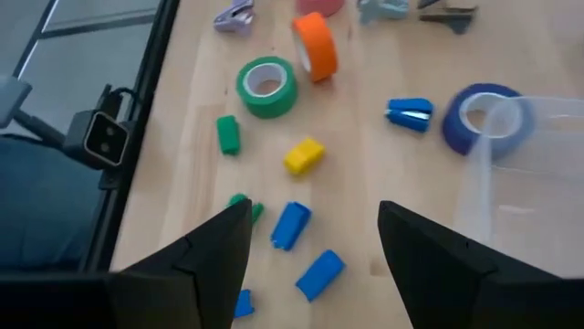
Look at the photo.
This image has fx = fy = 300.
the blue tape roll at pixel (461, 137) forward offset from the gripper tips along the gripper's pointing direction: 13.9 centimetres
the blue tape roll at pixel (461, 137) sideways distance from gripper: 12.9 centimetres to the right
